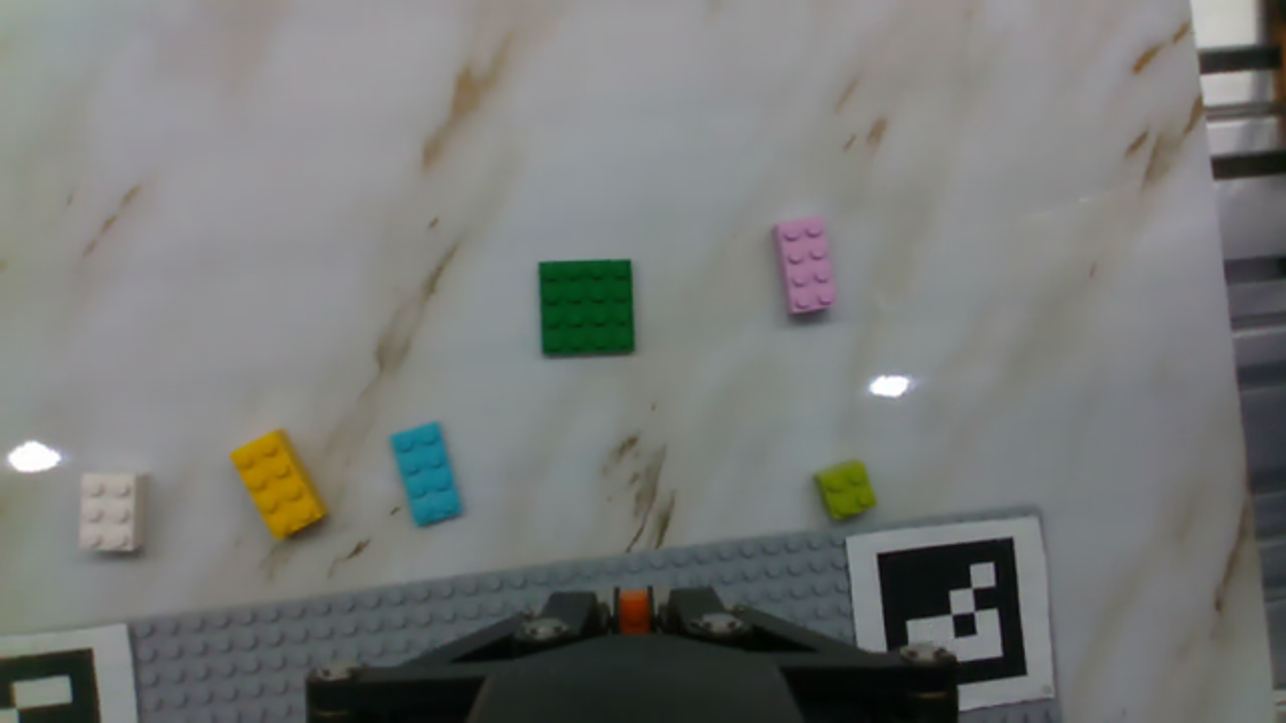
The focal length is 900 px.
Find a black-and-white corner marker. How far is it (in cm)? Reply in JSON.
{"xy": [949, 581], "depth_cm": 32.4}
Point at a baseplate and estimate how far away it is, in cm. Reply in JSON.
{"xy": [226, 661], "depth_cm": 29.8}
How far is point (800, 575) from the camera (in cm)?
32.0
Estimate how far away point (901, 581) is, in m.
0.32
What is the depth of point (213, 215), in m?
0.30
